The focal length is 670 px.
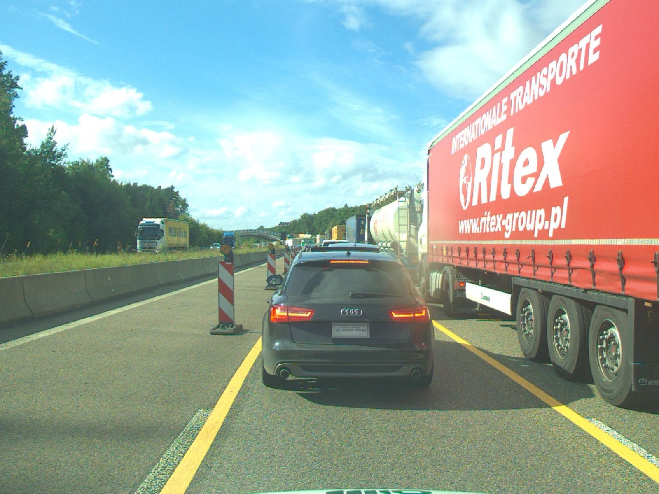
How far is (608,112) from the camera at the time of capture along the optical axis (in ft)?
21.3

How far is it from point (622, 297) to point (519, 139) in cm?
368

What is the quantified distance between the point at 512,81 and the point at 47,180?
71.7 meters

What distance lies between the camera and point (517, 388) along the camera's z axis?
23.4 feet

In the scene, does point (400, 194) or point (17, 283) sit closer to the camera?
point (17, 283)

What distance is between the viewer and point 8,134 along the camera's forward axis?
57167 mm

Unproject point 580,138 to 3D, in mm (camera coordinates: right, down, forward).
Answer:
(2734, -1126, 7178)

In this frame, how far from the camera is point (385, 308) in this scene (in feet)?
21.0

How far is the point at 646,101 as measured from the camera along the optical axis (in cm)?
577

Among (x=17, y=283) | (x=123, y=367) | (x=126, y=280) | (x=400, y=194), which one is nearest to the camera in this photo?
(x=123, y=367)

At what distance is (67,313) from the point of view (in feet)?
48.6

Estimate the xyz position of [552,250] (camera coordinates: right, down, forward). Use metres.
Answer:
(2.72, 0.04, 8.07)

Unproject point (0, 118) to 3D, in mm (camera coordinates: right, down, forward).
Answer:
(-27096, -10080, 55384)

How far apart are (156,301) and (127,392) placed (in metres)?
11.2

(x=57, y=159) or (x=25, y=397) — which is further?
(x=57, y=159)

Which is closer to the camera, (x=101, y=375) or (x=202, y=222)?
(x=101, y=375)

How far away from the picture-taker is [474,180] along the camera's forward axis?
1214 centimetres

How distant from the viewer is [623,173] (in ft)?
20.2

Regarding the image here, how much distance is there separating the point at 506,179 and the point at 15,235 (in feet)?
186

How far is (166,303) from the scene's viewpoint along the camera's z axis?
17.4 meters

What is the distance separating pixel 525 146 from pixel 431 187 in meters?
7.99

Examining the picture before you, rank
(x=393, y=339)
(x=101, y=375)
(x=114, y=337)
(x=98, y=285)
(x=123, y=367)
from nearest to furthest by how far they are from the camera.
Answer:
(x=393, y=339) → (x=101, y=375) → (x=123, y=367) → (x=114, y=337) → (x=98, y=285)

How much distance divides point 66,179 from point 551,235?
7812 centimetres
